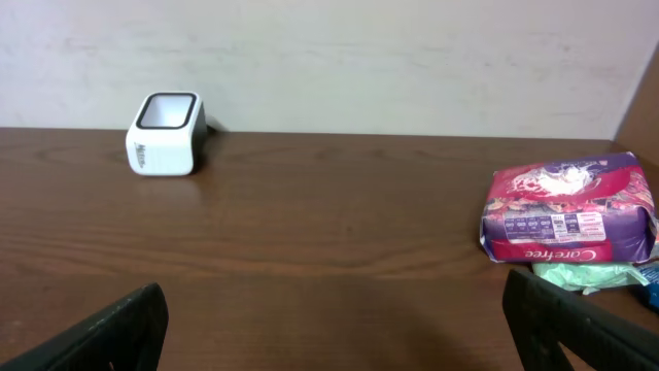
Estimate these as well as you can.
**Which direction and how far sideways to align the fingertips with the pale green packet at (582, 275), in inches?**
right: 9.0

**How far to the side of the end effector does the pink packet at (566, 209) lie, in inches?**
right: 8.2

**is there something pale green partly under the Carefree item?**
Yes

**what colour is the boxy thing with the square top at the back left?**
White, with a dark rim

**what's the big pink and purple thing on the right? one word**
Packet

